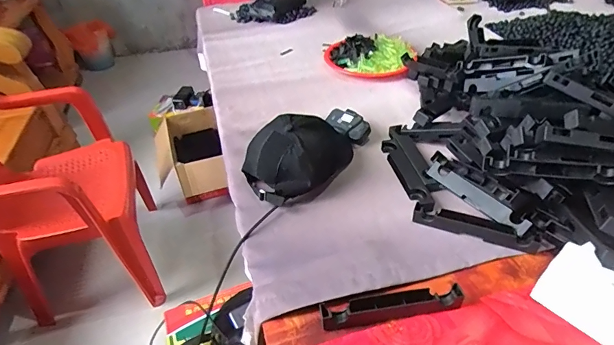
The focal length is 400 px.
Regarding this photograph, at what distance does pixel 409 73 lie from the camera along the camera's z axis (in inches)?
42.08

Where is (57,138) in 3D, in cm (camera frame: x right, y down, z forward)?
(-104.0, -14.1, 171.8)

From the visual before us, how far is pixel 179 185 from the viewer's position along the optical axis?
5.117 feet

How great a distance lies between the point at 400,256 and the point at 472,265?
112 mm

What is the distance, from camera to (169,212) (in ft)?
5.244

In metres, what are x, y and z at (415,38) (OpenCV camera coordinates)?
(0.341, -0.418, 1.254)

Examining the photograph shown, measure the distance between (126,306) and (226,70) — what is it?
0.799m

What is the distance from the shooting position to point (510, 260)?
1.991ft

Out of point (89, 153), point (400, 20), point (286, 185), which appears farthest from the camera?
point (400, 20)

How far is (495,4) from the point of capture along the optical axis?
1585 millimetres

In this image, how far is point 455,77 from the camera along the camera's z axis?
939 millimetres

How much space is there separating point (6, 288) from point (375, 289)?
1162mm

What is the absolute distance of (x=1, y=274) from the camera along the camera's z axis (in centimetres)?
118.6

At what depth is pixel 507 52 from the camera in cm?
90.6

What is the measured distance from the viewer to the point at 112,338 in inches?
47.36

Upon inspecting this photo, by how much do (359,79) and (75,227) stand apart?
33.54 inches

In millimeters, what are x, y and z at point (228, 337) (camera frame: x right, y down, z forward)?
(-198, 417, 996)

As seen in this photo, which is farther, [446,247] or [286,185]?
[286,185]

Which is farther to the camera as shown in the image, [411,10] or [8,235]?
[411,10]

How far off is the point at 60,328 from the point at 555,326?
1301mm

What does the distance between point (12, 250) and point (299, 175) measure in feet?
3.023

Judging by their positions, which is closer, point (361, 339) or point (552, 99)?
point (361, 339)

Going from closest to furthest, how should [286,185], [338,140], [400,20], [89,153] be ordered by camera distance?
1. [286,185]
2. [338,140]
3. [89,153]
4. [400,20]
